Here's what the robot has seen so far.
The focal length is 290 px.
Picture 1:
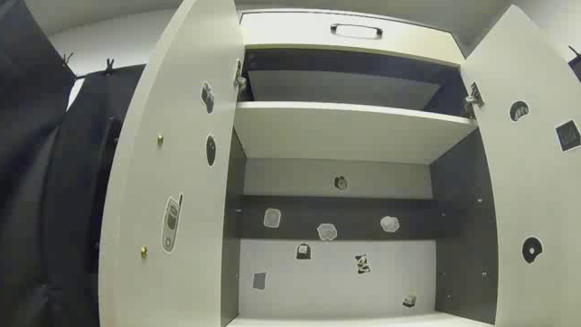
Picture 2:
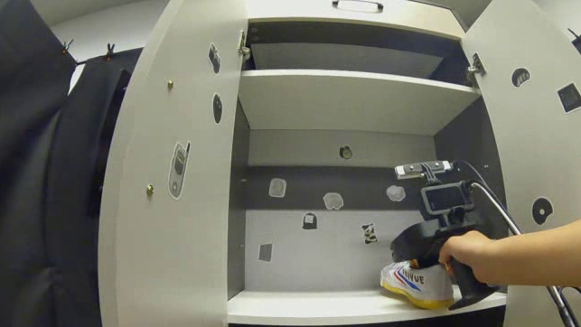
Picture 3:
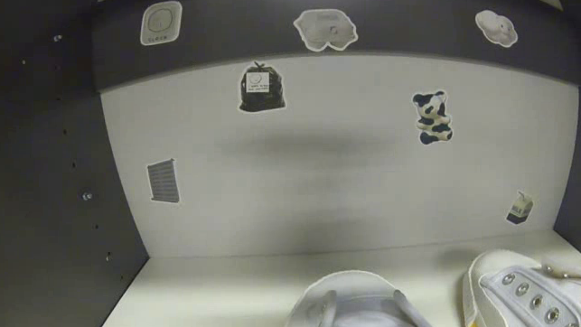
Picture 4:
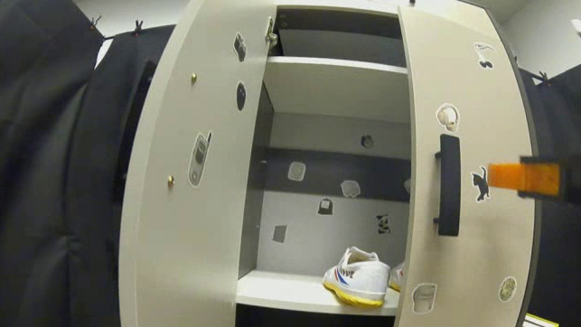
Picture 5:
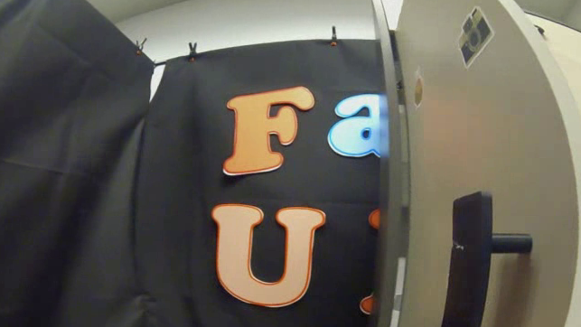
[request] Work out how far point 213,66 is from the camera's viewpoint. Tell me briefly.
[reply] It's roughly 118.3 centimetres from the lens.
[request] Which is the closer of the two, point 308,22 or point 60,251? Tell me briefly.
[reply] It's point 60,251.
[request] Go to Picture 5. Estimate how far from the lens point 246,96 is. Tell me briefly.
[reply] Point 246,96 sits about 108.4 centimetres away.
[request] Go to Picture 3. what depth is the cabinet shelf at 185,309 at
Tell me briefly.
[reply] 20.6 centimetres or so.
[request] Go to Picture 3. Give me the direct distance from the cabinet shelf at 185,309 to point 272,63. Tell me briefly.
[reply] ~25.0 centimetres
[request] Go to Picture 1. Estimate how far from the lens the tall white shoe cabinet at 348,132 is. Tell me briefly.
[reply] The depth is 63.1 centimetres.
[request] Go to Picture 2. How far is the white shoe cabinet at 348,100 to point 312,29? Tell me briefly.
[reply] About 21.5 centimetres.
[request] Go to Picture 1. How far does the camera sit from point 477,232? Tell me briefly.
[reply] It's 48.3 centimetres away.
